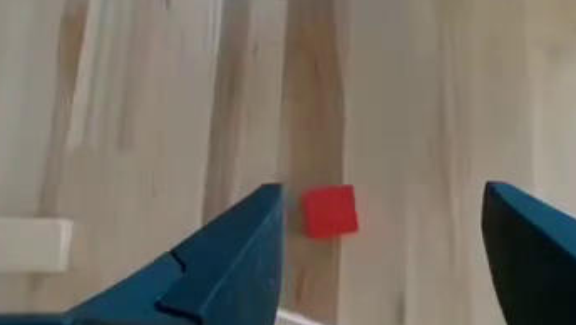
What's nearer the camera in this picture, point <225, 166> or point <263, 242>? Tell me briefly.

Of point <225, 166> and point <263, 242>, nearest the camera position is point <263, 242>.

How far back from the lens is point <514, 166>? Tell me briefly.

Point <514, 166> appears at a camera distance of 36.6 cm.

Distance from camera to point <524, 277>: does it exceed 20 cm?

No

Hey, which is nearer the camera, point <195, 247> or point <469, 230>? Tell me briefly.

Comparing how far point <195, 247> and point <469, 230> are from the camera, the nearer is point <195, 247>.

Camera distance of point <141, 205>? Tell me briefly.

Measured from the camera, point <141, 205> is 35.2 cm away.

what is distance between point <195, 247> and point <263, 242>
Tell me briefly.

The Euclidean distance from point <195, 247> to point <263, 242> measures 1.2 cm.

